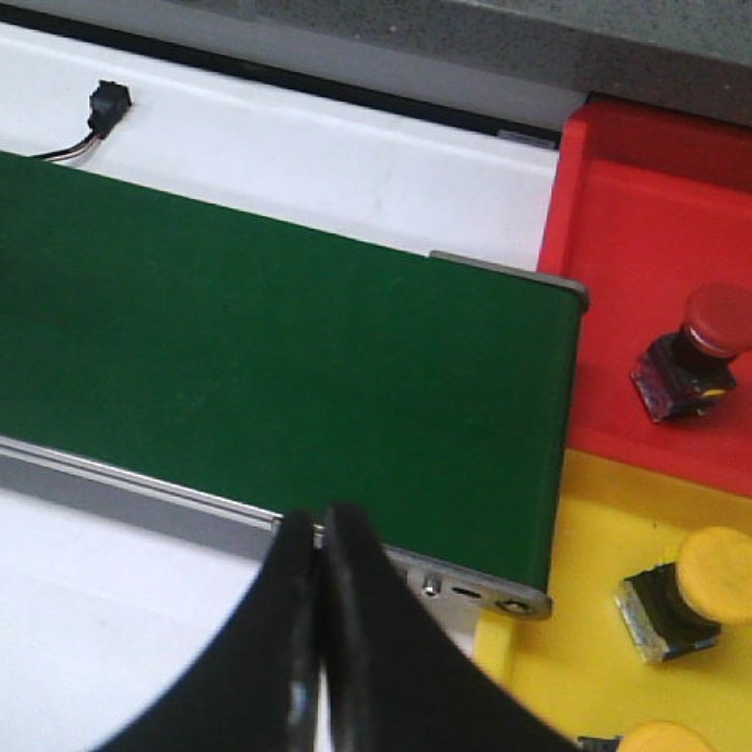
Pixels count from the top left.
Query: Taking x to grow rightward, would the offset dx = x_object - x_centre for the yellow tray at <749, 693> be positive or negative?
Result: Positive
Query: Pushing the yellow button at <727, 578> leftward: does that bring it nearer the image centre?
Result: Yes
